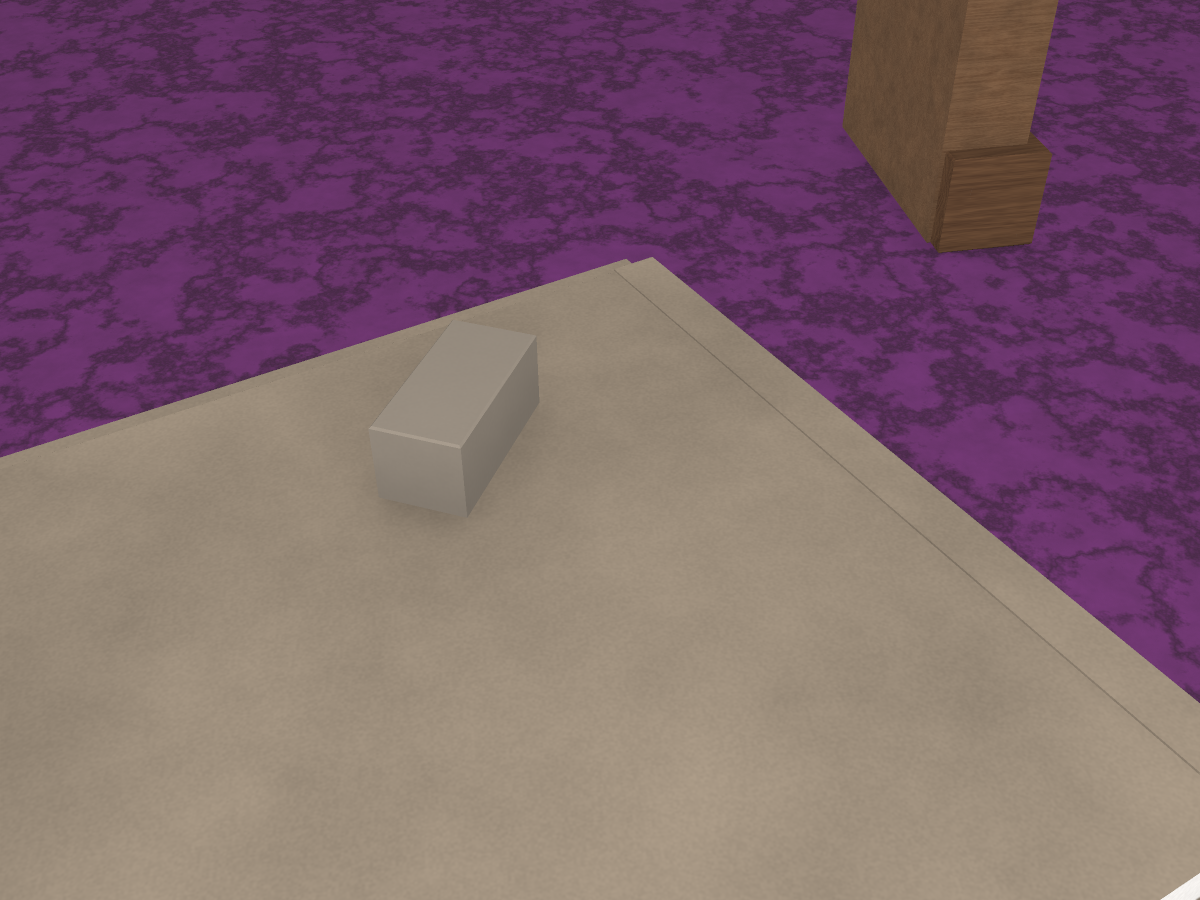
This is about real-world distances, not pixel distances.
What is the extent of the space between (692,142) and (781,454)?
2.96m

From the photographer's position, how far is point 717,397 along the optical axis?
29.3 centimetres

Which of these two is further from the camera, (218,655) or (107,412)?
(107,412)

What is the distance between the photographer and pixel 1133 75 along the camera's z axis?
3.42 metres

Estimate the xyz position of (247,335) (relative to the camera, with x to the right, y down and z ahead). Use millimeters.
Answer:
(-681, -221, 2502)

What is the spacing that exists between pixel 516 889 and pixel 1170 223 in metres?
2.95

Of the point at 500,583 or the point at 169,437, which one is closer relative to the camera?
the point at 500,583

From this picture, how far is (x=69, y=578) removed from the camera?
25.0 cm

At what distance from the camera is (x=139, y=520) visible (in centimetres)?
26.2

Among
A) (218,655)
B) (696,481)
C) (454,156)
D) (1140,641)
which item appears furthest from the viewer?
(454,156)

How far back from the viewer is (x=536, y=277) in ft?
8.72

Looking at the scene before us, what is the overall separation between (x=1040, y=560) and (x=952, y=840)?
191.1 cm

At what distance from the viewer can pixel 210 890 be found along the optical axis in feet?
0.65

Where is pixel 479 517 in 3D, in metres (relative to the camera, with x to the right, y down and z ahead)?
(-0.024, 0.014, 0.262)

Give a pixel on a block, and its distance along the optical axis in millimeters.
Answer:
(455, 418), 257 millimeters

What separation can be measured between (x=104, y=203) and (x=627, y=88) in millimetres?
1333

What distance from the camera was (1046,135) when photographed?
3.15 metres

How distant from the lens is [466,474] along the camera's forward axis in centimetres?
25.6
